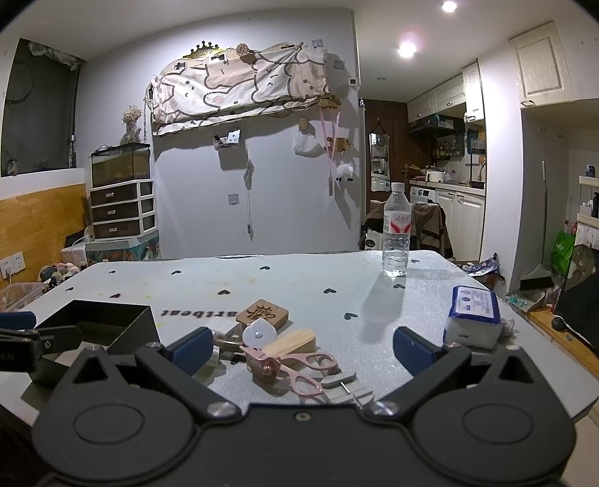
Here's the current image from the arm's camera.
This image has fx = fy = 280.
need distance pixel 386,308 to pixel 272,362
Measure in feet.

0.9 feet

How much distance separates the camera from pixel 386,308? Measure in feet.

1.7 feet

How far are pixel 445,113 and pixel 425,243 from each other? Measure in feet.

6.4 feet

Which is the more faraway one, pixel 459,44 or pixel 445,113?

pixel 445,113

